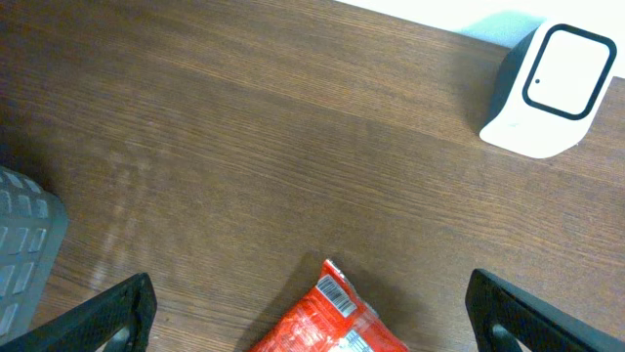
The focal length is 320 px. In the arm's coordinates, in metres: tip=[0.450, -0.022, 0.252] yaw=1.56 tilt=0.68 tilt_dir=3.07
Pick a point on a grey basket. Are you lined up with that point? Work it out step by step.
Grey basket: pixel (33, 215)
Spot straight below the gripper: (300, 259)
Error right in the picture ~ -0.244 m
Error up in the picture ~ 0.038 m
Picture right, in the arm's axes = (cos(yaw), sin(yaw)) = (cos(1.56), sin(1.56)) = (0.011, 1.000)
Picture up, in the arm's axes = (-sin(yaw), cos(yaw)) = (-1.000, 0.011)
Move = error right * picture right + error up * picture up = -0.244 * (0.011, 1.000) + 0.038 * (-1.000, 0.011) = (-0.041, -0.244) m
New position = tip + move = (0.450, -0.022) + (-0.041, -0.244) = (0.409, -0.266) m
Length of the move = sqrt((-0.041)**2 + (-0.244)**2) = 0.247 m
Lined up (within 0.02 m)? 0.247 >= 0.02, so no
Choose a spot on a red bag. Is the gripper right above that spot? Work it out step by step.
Red bag: pixel (330, 323)
Spot straight below the gripper: (300, 259)
Error right in the picture ~ 0.028 m
Error up in the picture ~ -0.057 m
Picture right, in the arm's axes = (cos(yaw), sin(yaw)) = (cos(1.56), sin(1.56)) = (0.011, 1.000)
Picture up, in the arm's axes = (-sin(yaw), cos(yaw)) = (-1.000, 0.011)
Move = error right * picture right + error up * picture up = 0.028 * (0.011, 1.000) + (-0.057) * (-1.000, 0.011) = (0.057, 0.027) m
New position = tip + move = (0.450, -0.022) + (0.057, 0.027) = (0.507, 0.005) m
Length of the move = sqrt(0.057**2 + 0.027**2) = 0.063 m
Lined up (within 0.02 m)? 0.063 >= 0.02, so no
